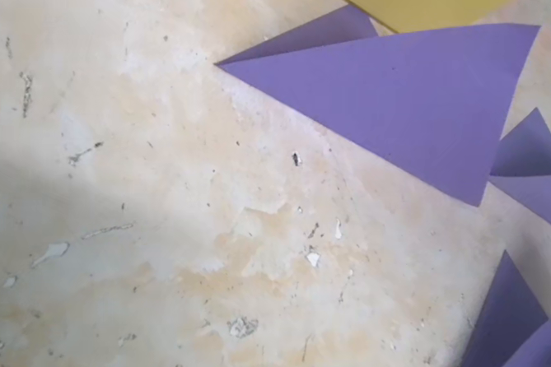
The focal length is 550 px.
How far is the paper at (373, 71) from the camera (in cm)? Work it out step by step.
True size ≈ 12.7 cm
Edge pixels: (274, 38), (506, 116)
Size in pixels = √((506 − 274)² + (116 − 38)²) = 245 px
Distance from the camera = focal length × true size / size in pixels = 550 × 12.7 / 245 = 28.5 cm
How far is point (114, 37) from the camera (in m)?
0.23
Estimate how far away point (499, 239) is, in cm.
36.1
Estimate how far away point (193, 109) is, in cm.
24.5
